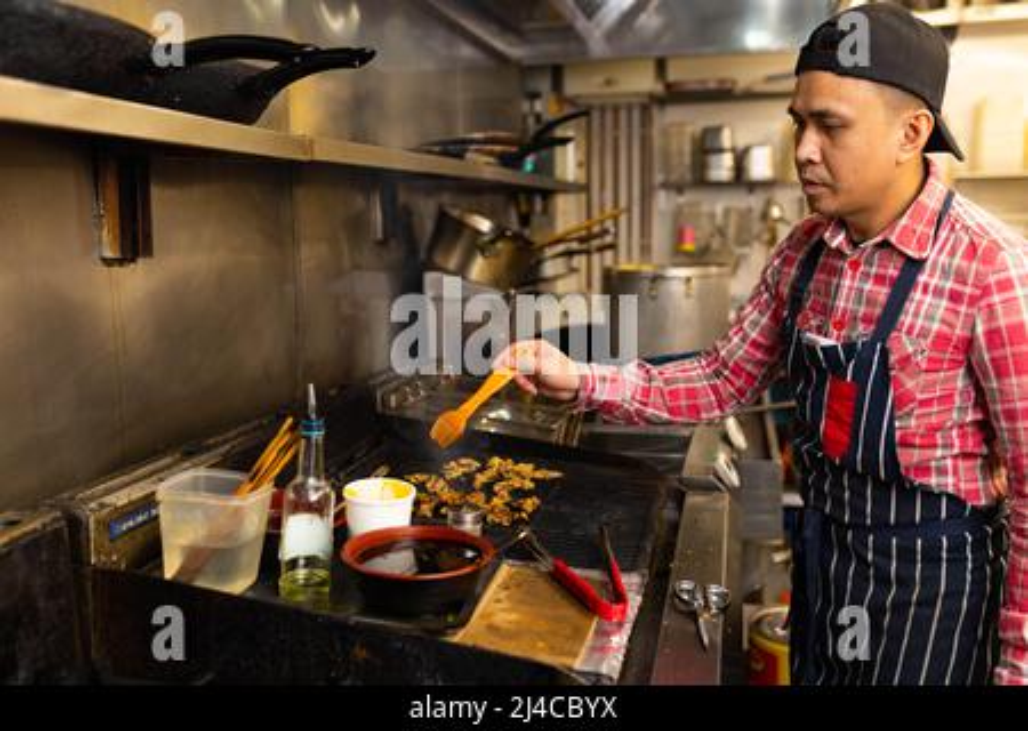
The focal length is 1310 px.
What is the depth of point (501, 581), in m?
1.823
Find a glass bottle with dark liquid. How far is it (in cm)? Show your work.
Position in the image: (307, 519)
Opposite edges: (304, 604), (314, 389)
Size in pixels = sqrt((314 - 304)^2 + (604 - 389)^2) = 215 px
Real size ≈ 29.3 cm
Distance = focal length * real size / size in pixels = 1310 * 29.3 / 215 = 178.5 cm
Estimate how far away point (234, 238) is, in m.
2.234
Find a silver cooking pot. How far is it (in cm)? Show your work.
Position in the image: (672, 304)
Opposite edges: (604, 291), (729, 309)
Size in pixels = sqrt((729 - 604)^2 + (309 - 291)^2) = 126 px
Real size ≈ 30.4 cm
Distance = focal length * real size / size in pixels = 1310 * 30.4 / 126 = 316.1 cm
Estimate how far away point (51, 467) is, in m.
1.820
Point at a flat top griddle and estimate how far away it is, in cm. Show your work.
Position in the image: (558, 499)
Opposite edges: (270, 430), (659, 521)
Size in pixels = sqrt((659 - 270)^2 + (521 - 430)^2) = 400 px
Real size ≈ 68.6 cm
Distance = focal length * real size / size in pixels = 1310 * 68.6 / 400 = 224.7 cm
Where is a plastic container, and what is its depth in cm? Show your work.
Position in the image: (211, 528)
Opposite edges: (193, 471), (231, 592)
Size in pixels = sqrt((231 - 193)^2 + (592 - 471)^2) = 127 px
Real size ≈ 17.0 cm
Distance = focal length * real size / size in pixels = 1310 * 17.0 / 127 = 175.4 cm
